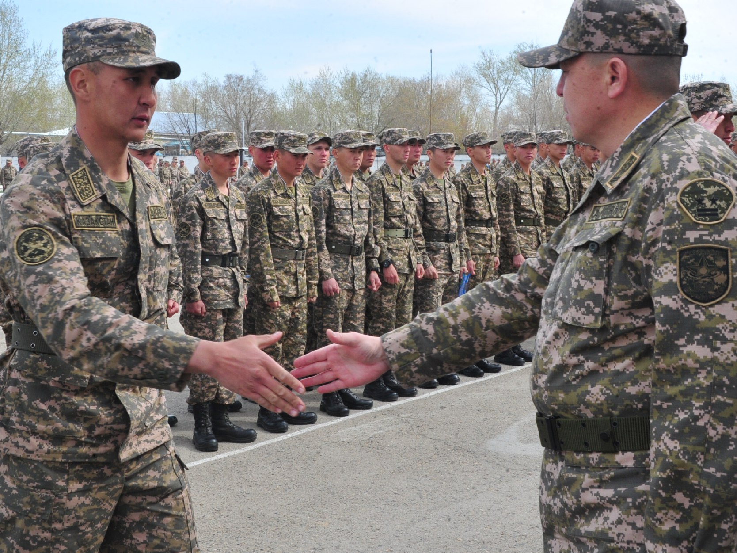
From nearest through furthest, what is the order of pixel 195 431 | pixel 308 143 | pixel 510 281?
pixel 510 281 → pixel 195 431 → pixel 308 143

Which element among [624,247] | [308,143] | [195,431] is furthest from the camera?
[308,143]

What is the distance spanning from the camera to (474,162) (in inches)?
363

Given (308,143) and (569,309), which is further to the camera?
(308,143)

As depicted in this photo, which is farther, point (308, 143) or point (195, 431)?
point (308, 143)

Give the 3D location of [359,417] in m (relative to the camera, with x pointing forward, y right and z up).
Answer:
(6.95, -0.07, -1.09)

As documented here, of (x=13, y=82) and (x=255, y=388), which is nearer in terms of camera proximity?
(x=255, y=388)

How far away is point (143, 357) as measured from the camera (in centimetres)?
218

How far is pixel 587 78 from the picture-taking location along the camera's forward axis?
85.5 inches

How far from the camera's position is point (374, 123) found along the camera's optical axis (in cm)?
6530

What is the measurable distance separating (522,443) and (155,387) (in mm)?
4290

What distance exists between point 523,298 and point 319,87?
2604 inches

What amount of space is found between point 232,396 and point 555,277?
481 cm

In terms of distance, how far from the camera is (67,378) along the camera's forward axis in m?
2.51

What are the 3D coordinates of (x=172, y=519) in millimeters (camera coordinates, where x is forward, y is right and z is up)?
(2626, -575, -713)

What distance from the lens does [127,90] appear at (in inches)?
103

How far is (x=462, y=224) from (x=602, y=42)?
6.88m

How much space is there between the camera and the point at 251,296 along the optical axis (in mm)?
7335

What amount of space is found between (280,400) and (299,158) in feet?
17.2

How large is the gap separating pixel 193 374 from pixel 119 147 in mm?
864

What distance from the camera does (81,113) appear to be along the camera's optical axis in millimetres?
2703

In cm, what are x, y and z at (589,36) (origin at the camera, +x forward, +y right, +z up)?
(212, 52, 57)

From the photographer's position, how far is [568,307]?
2029 mm
